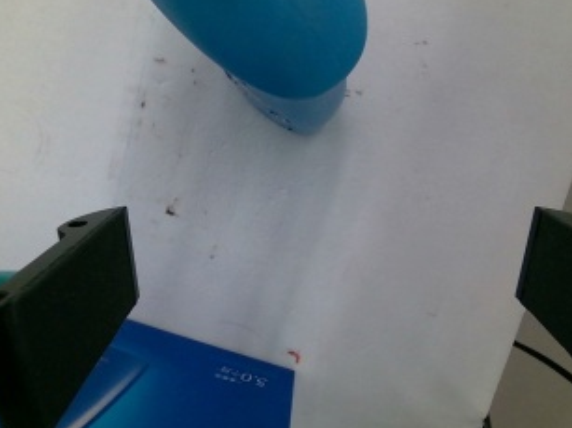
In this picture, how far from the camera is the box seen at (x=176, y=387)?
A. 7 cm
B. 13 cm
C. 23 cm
C
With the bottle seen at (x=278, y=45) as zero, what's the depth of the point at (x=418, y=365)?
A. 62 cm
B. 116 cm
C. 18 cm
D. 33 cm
C
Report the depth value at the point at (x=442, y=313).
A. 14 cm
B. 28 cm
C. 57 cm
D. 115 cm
B
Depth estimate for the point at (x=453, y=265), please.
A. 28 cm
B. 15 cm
A
